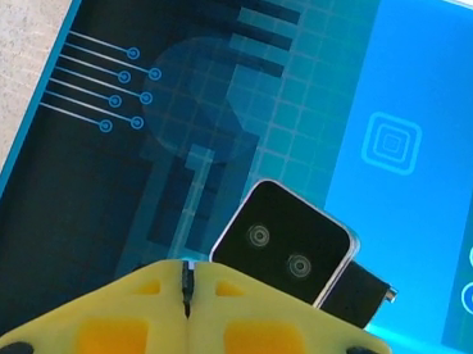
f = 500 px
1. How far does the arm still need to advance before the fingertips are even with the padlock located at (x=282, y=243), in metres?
0.07 metres
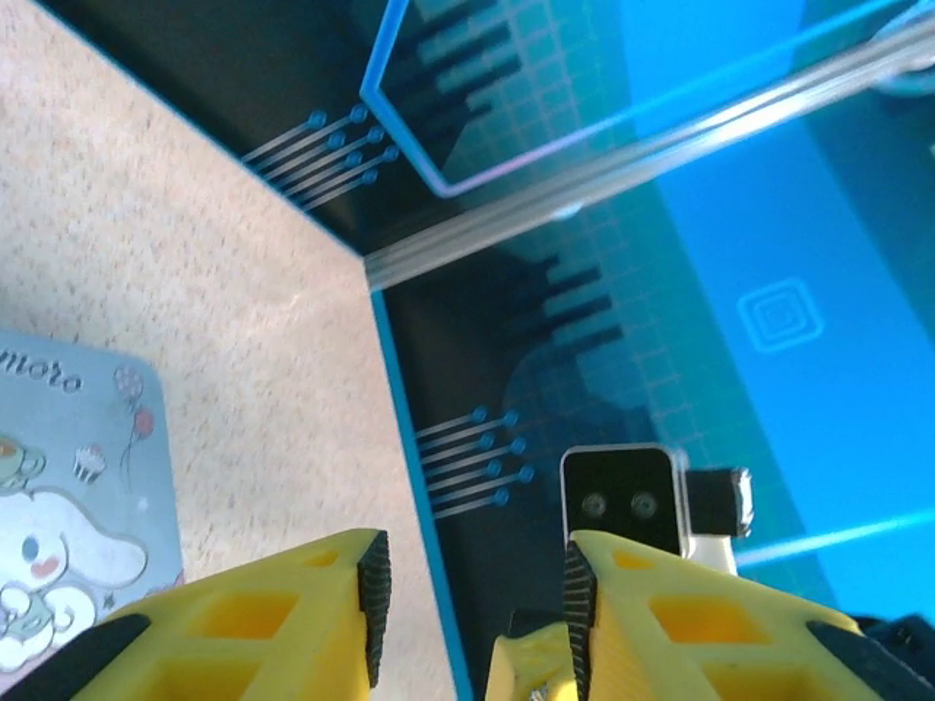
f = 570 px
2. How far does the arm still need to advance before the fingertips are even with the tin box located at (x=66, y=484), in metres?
0.10 metres
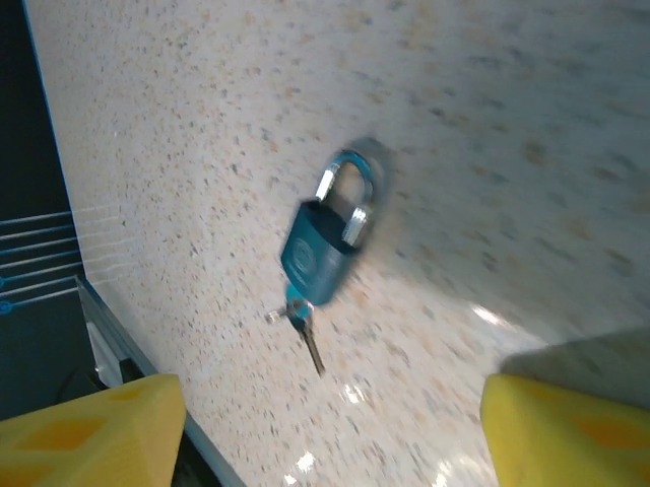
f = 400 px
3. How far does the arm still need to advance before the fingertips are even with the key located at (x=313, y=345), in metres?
0.05 metres
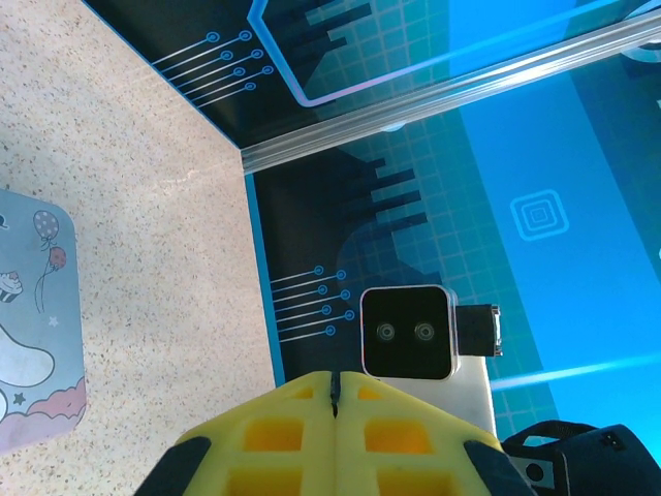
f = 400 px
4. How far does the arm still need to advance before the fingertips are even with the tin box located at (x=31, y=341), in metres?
0.09 metres
